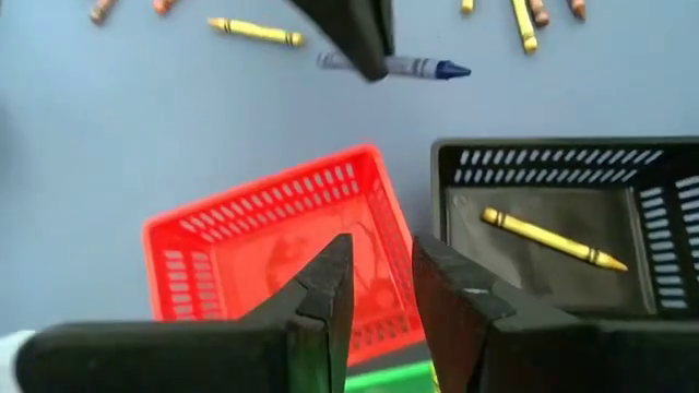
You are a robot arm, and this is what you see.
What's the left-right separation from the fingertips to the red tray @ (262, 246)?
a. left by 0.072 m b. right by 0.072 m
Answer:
a.
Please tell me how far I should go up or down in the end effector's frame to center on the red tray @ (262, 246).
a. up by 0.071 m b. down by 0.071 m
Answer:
b.
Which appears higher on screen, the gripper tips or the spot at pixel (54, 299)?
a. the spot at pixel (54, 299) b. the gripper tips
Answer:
b.
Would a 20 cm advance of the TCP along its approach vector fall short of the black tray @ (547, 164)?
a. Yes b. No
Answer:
b.
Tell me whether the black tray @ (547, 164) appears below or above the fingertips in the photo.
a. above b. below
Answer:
a.
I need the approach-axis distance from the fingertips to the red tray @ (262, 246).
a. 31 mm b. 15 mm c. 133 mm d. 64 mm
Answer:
c.
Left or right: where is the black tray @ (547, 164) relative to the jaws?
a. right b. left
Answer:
a.
